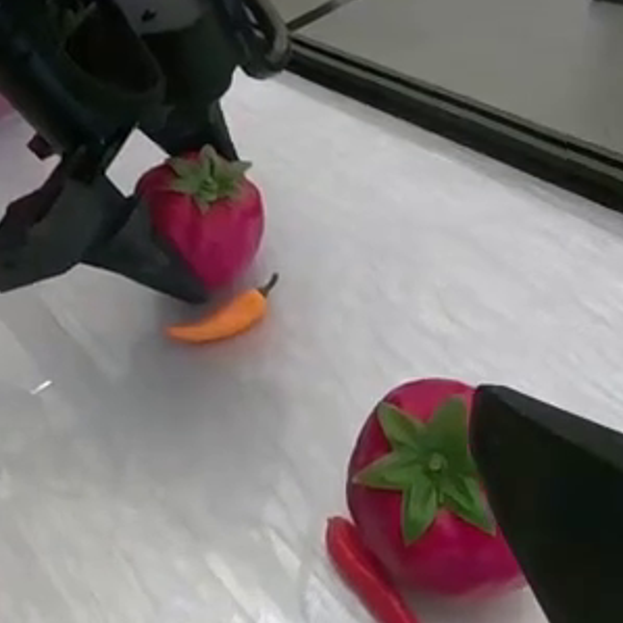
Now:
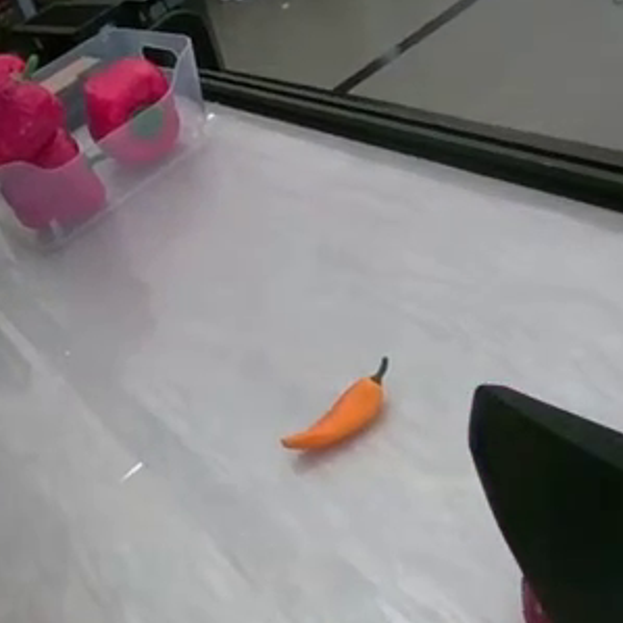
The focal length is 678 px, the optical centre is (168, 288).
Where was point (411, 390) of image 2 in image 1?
[300, 306]
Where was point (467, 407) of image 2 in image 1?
[342, 324]
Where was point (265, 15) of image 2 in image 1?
out of view
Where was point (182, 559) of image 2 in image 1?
[62, 439]
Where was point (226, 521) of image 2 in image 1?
[107, 408]
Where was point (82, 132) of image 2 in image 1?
hidden
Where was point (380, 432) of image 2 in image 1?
[258, 336]
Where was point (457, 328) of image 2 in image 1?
[345, 253]
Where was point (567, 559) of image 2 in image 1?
on the gripper
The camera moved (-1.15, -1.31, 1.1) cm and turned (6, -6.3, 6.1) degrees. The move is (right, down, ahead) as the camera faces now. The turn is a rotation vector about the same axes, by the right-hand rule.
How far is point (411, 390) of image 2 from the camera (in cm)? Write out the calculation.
In image 1: (300, 306)
Lens distortion: small
Without the rotation = (300, 306) rotated by (-6, 6.3, -6.1) degrees = (386, 360)
Disparity in y = 360 − 390 = -30 px
Pixels from centre = 360 − 288 = 72 px
Depth = (focal length × move down − pixels from centre × move ahead) ÷ disparity = (678 × (-1.31) − 72 × 1.1) ÷ (-30) = (-888.18 − 79.2) ÷ (-30) = -967.38 ÷ (-30) = 32.2 cm
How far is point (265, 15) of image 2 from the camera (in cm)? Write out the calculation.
In image 1: out of view, so can't triangulate
Depth ≈ 311.4 cm
